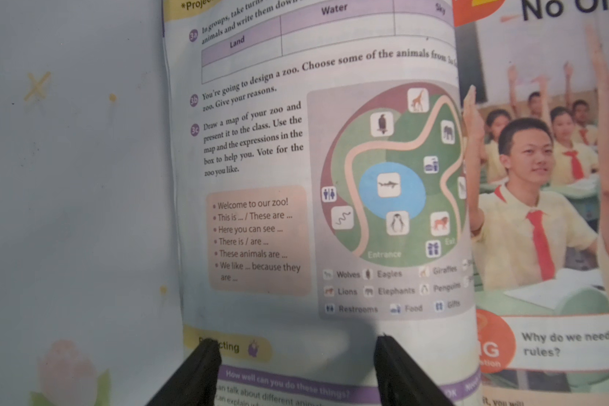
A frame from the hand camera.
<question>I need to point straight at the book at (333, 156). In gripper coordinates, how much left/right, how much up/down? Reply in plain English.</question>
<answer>To center the book at (333, 156) on the tool axis, the gripper moves 0.5 in right and 2.2 in up.</answer>
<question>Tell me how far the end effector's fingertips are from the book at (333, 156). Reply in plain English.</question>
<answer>From the fingertips, the distance to the book at (333, 156) comes to 2.6 in.</answer>
